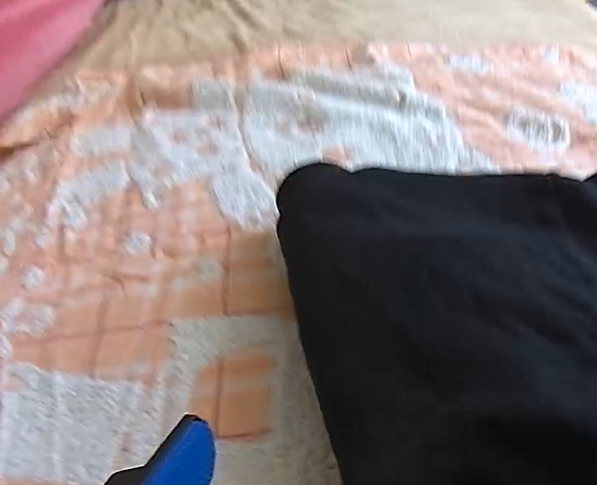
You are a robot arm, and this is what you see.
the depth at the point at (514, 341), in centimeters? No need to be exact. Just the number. 18
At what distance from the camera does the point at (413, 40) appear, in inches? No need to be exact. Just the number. 24
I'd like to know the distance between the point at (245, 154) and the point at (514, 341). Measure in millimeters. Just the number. 288
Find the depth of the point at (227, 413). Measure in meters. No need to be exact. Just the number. 0.24
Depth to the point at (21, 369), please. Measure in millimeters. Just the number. 269
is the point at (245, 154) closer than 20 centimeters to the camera No
